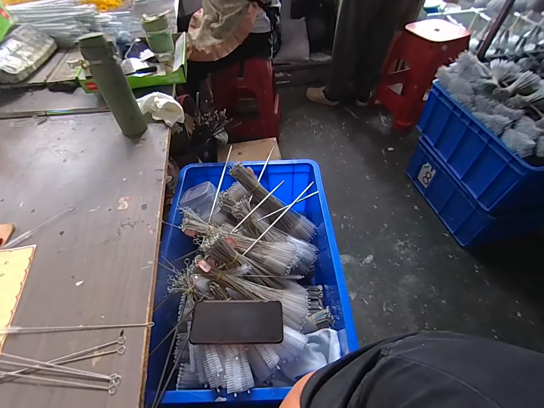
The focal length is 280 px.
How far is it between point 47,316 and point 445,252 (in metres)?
1.34

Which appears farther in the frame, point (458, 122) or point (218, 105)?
point (218, 105)

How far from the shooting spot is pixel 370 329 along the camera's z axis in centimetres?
101.9

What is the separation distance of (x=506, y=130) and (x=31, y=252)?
4.374 feet

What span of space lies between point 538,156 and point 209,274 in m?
1.05

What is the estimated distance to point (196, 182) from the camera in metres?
0.84

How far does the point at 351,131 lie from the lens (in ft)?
5.79

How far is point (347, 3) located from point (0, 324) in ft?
5.70

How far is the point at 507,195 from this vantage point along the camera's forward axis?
1.02 meters

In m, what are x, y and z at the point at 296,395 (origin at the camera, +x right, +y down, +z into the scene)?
(0.031, 0.241, 0.348)

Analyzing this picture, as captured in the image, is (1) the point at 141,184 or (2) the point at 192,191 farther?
(2) the point at 192,191

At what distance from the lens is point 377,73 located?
65.07 inches

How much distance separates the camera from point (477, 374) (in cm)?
16.9

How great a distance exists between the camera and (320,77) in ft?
6.42

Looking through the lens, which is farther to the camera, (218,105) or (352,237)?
(218,105)

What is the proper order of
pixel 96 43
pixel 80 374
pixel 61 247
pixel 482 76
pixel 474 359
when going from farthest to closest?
1. pixel 482 76
2. pixel 96 43
3. pixel 61 247
4. pixel 80 374
5. pixel 474 359

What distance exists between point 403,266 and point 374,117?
1.05 m

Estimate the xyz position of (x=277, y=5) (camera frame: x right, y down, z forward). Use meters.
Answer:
(0.024, -0.915, 1.280)

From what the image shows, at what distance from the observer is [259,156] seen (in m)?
1.33

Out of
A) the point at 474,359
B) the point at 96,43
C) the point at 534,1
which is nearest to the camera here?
the point at 474,359

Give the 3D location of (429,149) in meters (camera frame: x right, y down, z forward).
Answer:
(0.732, -0.252, 1.290)

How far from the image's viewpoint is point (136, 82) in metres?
0.80

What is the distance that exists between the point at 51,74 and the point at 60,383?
94.7cm
